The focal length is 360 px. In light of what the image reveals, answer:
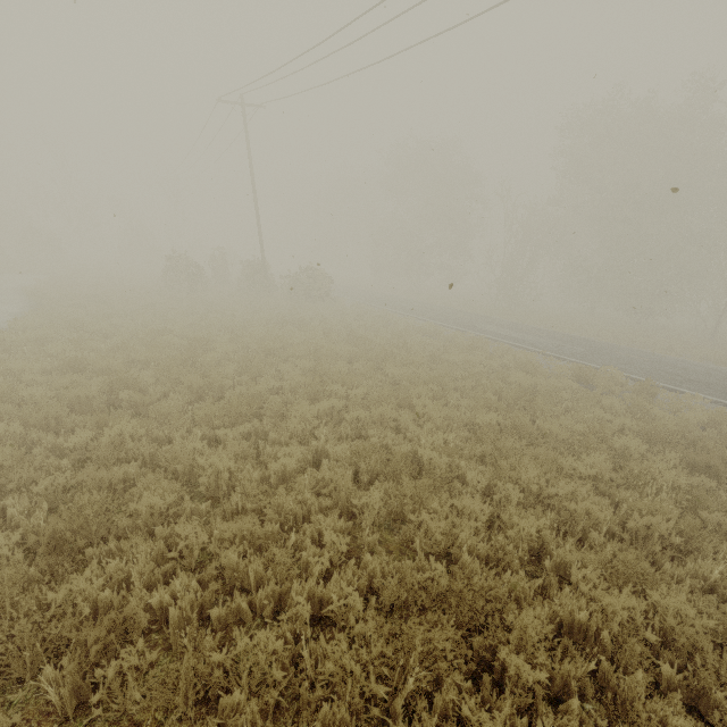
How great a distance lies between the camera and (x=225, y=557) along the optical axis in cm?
441

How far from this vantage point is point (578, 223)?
34125 millimetres

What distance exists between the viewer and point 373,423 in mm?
8000

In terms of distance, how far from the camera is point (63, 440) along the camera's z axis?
6.02 meters

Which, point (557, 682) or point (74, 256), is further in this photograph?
point (74, 256)

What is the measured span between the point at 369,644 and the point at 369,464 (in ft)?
9.63

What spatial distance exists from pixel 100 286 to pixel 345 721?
25711 mm

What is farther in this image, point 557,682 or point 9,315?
point 9,315

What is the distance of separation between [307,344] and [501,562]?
31.4 ft

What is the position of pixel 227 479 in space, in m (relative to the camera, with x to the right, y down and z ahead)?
(-2.04, 1.75, 5.46)

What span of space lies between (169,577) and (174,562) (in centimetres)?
19

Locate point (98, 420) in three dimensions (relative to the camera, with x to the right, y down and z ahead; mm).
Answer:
(-4714, 1020, 6461)

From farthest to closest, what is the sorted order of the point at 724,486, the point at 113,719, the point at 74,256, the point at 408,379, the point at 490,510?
the point at 74,256, the point at 408,379, the point at 724,486, the point at 490,510, the point at 113,719

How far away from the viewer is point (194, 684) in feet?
10.3

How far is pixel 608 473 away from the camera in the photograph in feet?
20.8

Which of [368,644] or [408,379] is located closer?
[368,644]

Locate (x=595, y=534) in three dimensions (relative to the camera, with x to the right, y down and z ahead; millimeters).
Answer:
(3258, 2397, 5098)

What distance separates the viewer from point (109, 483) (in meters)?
5.03

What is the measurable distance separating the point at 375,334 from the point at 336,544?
12765mm

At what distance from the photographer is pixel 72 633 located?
124 inches

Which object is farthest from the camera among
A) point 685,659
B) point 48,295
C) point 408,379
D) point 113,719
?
point 48,295

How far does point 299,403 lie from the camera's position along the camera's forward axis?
315 inches
